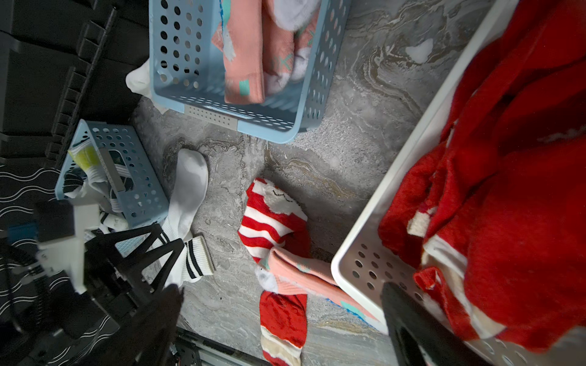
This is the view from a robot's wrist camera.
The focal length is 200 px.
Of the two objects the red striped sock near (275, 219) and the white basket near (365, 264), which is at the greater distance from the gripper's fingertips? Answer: red striped sock
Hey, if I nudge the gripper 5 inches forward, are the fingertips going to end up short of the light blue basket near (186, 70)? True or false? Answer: True
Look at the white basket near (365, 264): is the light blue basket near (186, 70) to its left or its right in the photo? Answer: left
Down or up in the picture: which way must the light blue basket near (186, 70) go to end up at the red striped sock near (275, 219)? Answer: down
